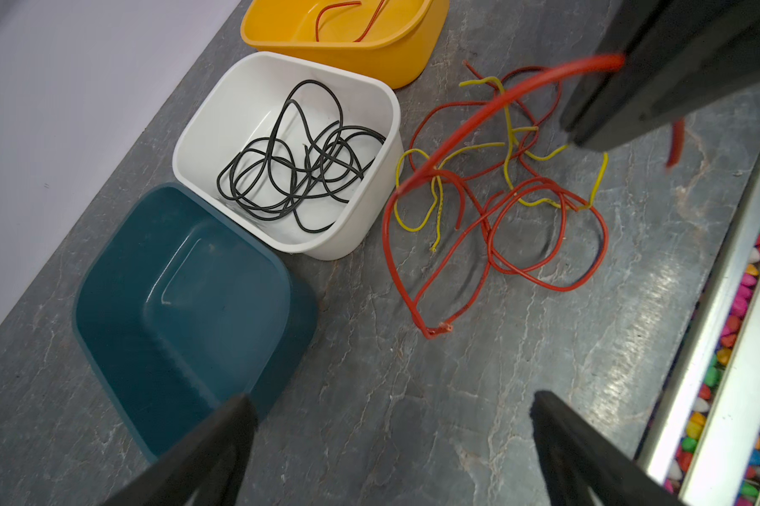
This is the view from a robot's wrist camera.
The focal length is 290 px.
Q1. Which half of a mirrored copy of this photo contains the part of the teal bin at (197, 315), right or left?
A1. right

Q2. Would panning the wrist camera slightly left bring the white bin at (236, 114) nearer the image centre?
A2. yes

